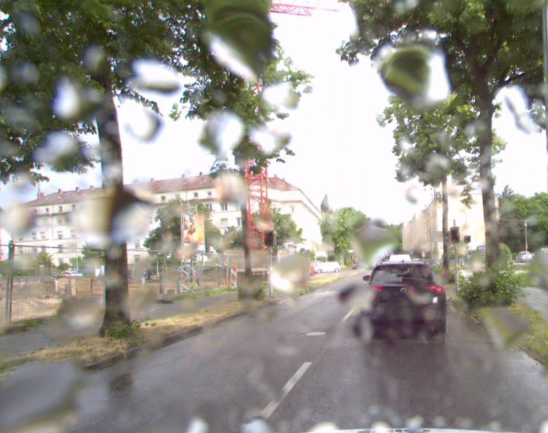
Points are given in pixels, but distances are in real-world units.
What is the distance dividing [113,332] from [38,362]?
1.72m

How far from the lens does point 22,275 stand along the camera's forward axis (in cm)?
7253

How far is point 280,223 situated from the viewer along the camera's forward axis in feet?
185

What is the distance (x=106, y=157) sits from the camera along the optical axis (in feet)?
33.9

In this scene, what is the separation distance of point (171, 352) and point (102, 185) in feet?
11.7

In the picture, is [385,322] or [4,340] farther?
[4,340]

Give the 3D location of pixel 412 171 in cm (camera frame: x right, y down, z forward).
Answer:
(775, -254, 2429)

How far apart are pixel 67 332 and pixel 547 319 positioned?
10.6 meters

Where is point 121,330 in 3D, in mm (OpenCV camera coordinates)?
(-2805, 2215, 9601)

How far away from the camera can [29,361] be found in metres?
8.00

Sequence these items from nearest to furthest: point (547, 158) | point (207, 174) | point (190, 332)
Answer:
point (547, 158) → point (190, 332) → point (207, 174)

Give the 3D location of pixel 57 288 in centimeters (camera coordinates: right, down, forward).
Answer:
(-2687, 972, 6723)

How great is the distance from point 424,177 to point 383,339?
1691cm

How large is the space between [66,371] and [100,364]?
74 centimetres

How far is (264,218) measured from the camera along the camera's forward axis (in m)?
47.2

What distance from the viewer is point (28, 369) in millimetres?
7463

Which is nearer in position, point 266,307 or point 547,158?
point 547,158

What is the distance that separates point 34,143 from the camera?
27.7ft

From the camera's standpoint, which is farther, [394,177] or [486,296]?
[394,177]

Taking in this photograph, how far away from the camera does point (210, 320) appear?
12697 millimetres

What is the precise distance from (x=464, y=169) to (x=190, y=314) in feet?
56.1

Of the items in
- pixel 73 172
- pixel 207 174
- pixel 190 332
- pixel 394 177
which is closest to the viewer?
pixel 190 332

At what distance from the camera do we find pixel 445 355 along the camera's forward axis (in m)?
7.82
